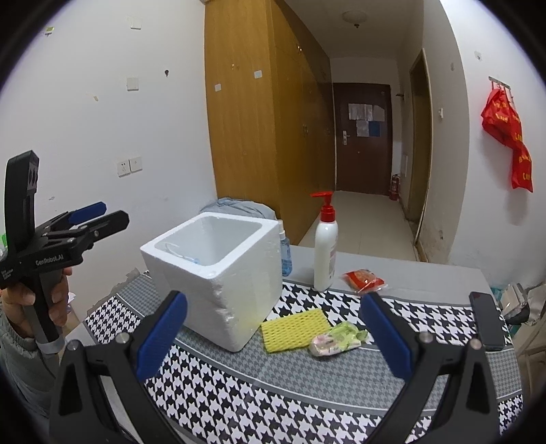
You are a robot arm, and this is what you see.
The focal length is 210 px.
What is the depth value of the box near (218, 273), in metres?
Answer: approximately 0.231 m
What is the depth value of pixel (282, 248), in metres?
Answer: approximately 0.449 m
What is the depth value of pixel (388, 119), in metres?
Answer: approximately 2.800 m
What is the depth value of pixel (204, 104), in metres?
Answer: approximately 1.392 m
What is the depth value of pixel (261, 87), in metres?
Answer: approximately 1.194 m
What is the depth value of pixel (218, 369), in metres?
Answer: approximately 0.265 m
